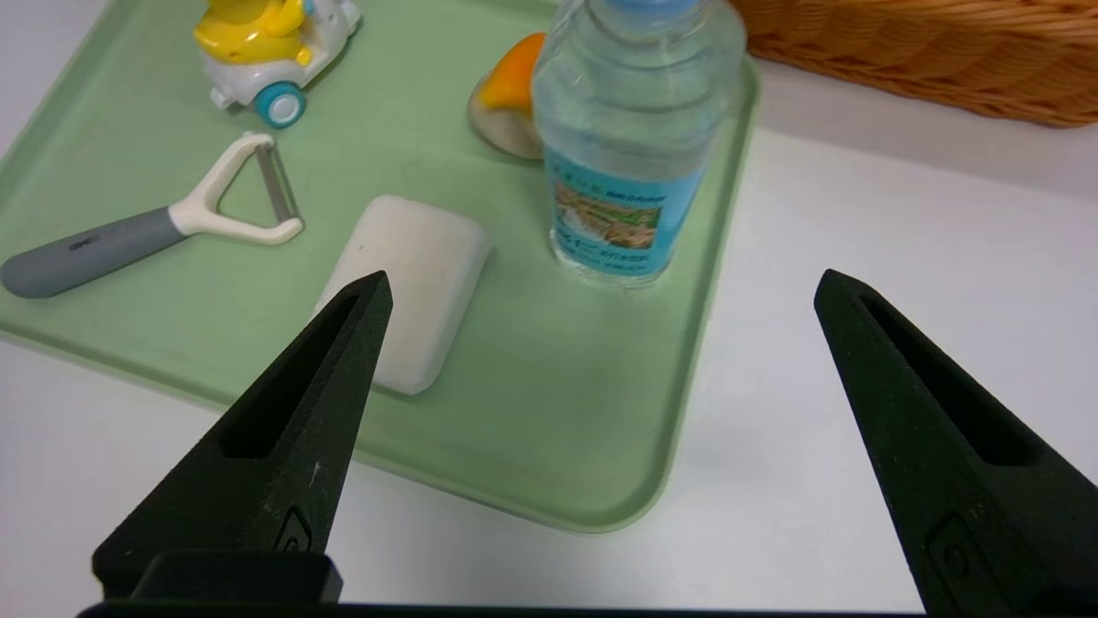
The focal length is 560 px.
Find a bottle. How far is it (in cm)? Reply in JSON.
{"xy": [642, 57], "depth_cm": 15.1}
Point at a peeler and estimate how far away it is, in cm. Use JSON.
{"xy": [78, 258], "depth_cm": 26.9}
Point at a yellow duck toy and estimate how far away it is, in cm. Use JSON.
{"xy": [250, 28], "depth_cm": 27.1}
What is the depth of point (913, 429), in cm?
8.3
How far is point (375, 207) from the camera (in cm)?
26.5
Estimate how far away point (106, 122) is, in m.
0.317
